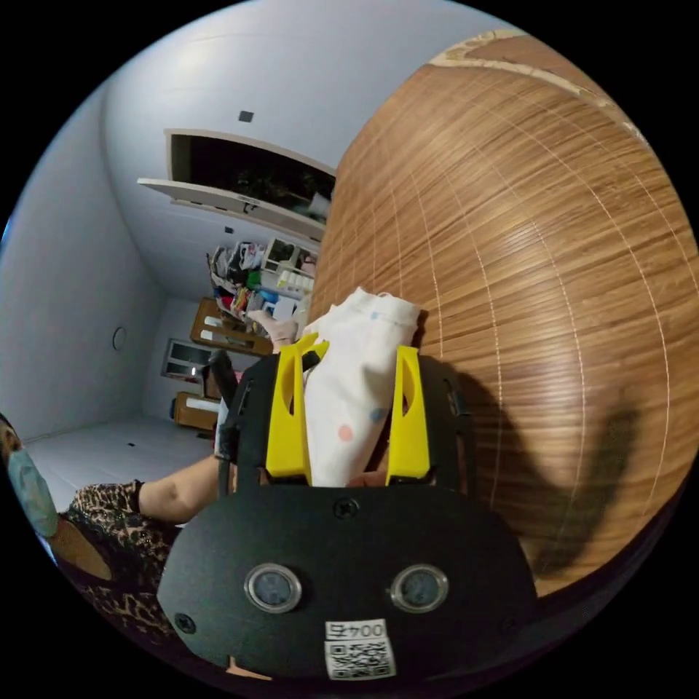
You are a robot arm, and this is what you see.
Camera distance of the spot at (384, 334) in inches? 9.3 in.
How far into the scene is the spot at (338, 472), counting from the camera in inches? 9.5 in.
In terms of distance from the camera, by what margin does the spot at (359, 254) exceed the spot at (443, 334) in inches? 9.0 in.
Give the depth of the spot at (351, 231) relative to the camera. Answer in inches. 20.4 in.
